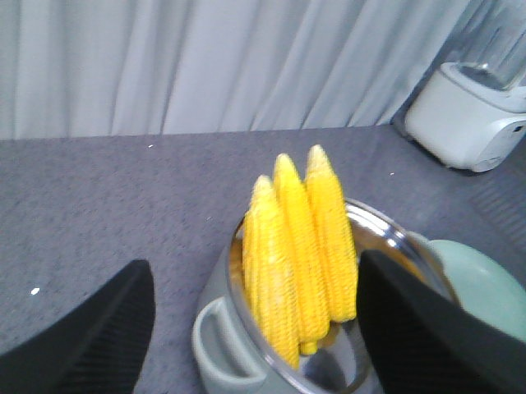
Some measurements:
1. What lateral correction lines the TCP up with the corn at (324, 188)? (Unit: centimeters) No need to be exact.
Right: 8 cm.
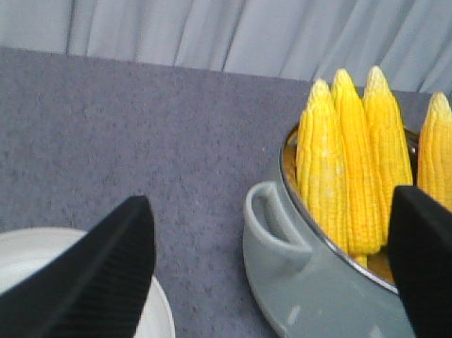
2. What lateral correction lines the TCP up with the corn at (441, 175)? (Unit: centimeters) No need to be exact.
Right: 18 cm.
